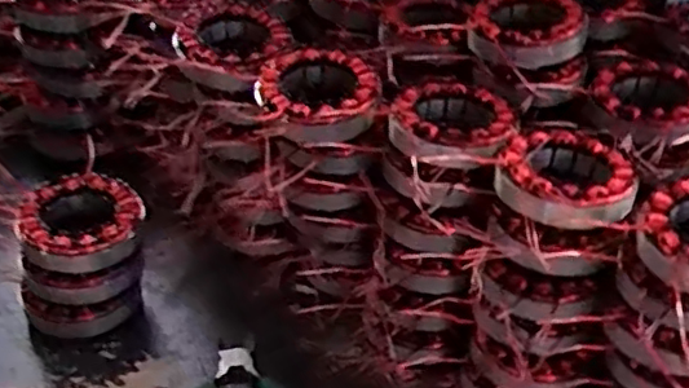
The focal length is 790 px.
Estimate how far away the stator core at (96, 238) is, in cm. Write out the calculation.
Endpoints: (15, 215), (146, 215)
Actual size ≈ 10.0 cm
Apparent size = 146 - 15 = 131 px
Distance = focal length × actual size / apparent size = 790 × 10.0 / 131 = 60.3 cm
